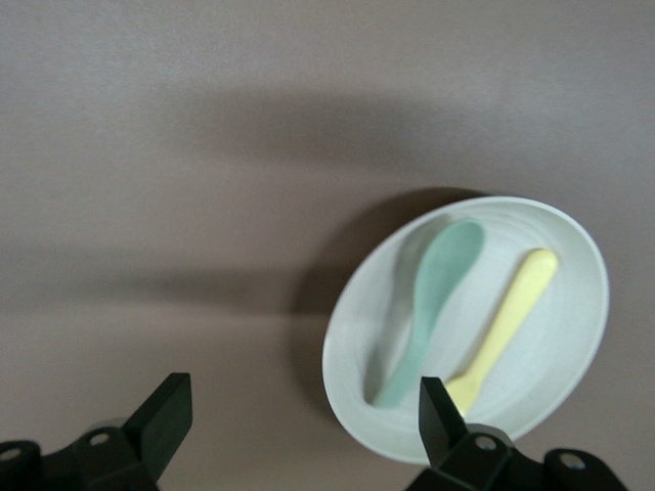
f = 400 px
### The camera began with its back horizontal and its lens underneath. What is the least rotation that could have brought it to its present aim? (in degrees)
22°

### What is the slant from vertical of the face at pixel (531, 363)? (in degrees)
80°

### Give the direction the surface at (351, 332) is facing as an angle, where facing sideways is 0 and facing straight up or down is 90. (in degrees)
72°

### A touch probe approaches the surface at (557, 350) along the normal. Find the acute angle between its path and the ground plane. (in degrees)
56°

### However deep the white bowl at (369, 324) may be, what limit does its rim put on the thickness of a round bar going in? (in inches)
7.6 in

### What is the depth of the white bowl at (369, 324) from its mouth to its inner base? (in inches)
0.9 in

